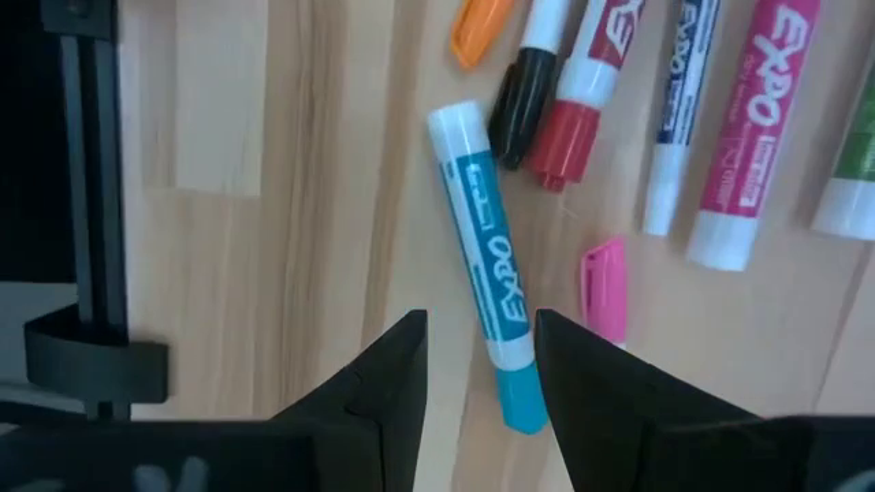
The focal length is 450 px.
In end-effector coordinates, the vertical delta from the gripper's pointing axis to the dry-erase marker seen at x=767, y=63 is 2.4 inches up.
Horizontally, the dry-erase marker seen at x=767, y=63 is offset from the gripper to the right.
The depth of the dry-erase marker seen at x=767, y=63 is 5.1 inches.
